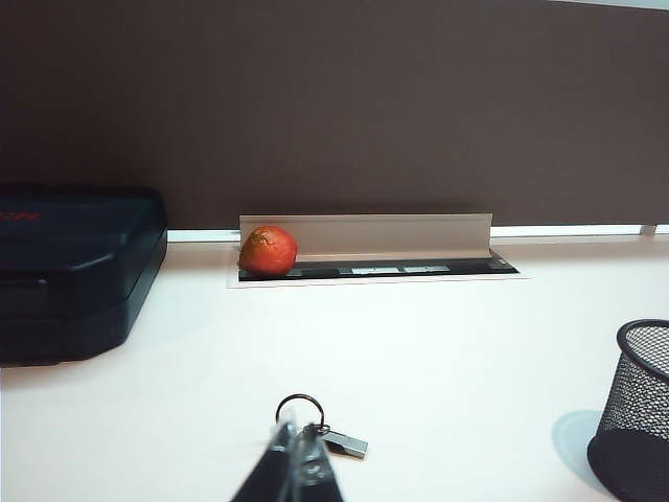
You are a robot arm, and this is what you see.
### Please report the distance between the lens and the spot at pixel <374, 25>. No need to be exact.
About 608 millimetres.

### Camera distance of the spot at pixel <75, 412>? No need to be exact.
About 361 millimetres.

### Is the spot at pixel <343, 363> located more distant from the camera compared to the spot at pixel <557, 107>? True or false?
False.

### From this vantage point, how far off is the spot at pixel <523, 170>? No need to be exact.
About 725 millimetres.

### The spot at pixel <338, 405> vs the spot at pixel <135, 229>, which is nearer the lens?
The spot at pixel <338, 405>.

